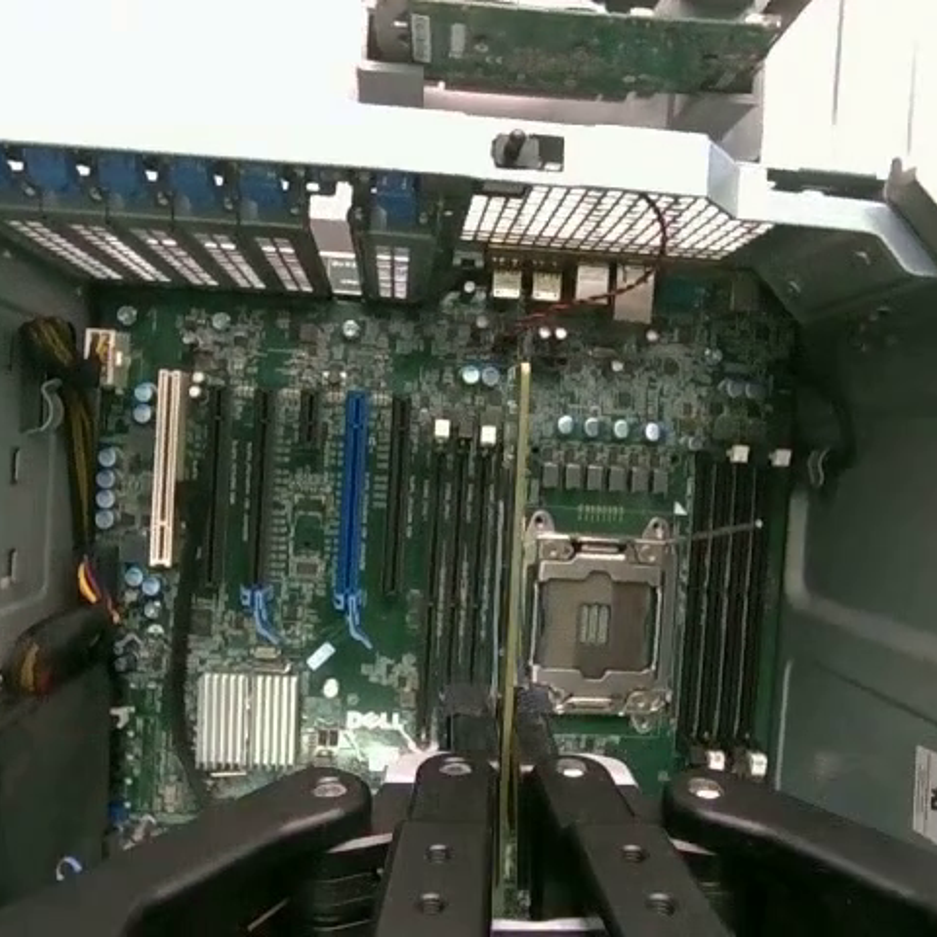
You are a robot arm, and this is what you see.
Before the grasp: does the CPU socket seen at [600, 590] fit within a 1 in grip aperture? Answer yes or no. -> No.
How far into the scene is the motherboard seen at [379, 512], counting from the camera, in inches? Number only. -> 13.9
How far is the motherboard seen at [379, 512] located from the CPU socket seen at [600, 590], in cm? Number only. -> 10.9
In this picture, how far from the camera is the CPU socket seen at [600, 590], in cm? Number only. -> 36.0
